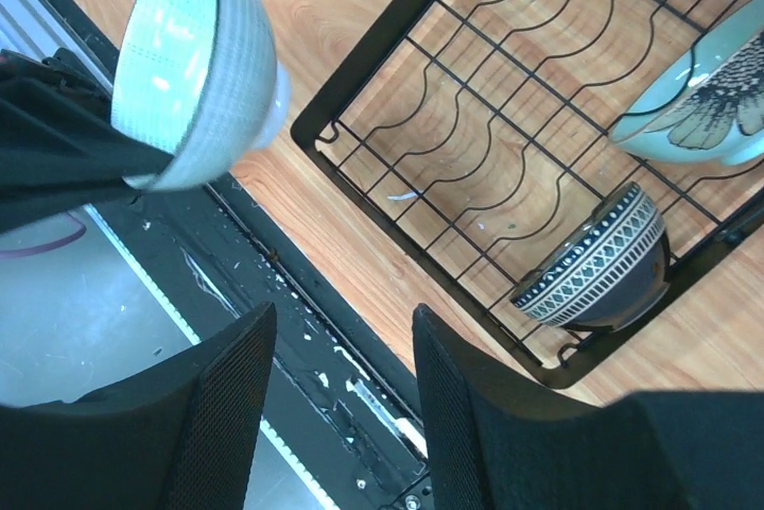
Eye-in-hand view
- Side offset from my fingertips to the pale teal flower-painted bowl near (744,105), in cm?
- Right: 20.8 cm
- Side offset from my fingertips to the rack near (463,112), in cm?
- Right: 9.3 cm
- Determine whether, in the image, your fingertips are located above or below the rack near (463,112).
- Below
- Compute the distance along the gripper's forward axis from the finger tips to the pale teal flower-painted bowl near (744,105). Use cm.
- ~13.3 cm
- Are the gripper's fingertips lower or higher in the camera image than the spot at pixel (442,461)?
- Higher
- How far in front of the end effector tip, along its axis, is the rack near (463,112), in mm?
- ~266 mm
